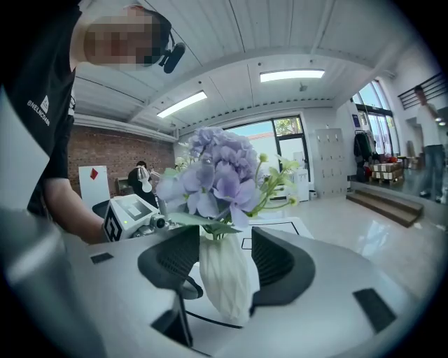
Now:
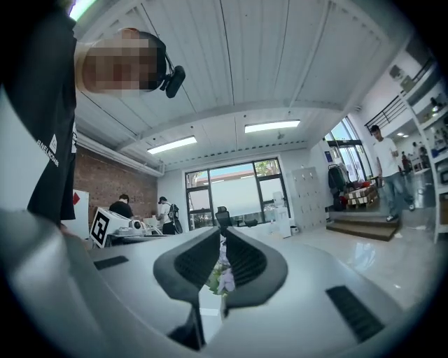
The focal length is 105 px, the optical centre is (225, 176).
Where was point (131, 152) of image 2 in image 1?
[142, 121]
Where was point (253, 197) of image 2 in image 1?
[271, 159]
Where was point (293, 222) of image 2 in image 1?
[312, 186]
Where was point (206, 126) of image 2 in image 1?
[216, 79]
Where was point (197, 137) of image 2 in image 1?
[207, 92]
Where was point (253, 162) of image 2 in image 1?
[273, 120]
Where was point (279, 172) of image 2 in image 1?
[301, 131]
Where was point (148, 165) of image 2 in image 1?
[161, 131]
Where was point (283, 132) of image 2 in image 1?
[305, 83]
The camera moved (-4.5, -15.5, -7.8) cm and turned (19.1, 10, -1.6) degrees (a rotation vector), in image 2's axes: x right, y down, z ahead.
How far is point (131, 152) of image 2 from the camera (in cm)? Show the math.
Same point in image 1: (142, 121)
Lens distortion: too large to triangulate
Estimated depth ~ 235.5 cm
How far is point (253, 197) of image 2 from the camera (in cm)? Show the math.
Same point in image 1: (271, 159)
Lens distortion: small
Without the rotation = (271, 159) rotated by (-19.1, -10, 1.6) degrees = (250, 195)
Disparity in x = 250 - 253 = -3 px, too small to triangulate
Estimated depth ~ 333.0 cm
